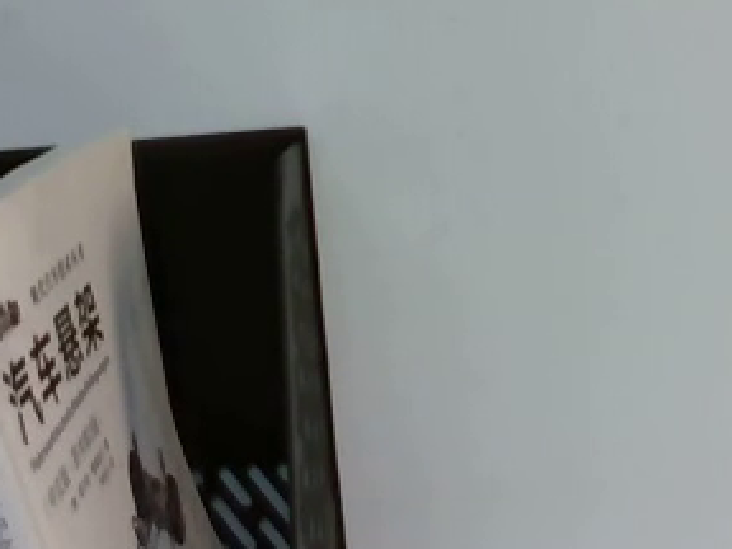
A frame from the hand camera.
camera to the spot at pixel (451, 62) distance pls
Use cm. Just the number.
56.1
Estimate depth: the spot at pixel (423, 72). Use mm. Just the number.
563
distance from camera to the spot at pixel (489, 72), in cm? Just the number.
56.0
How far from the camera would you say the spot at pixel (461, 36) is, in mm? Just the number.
558
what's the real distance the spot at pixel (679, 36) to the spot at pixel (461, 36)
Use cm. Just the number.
7.8
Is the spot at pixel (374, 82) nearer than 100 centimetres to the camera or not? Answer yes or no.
Yes.
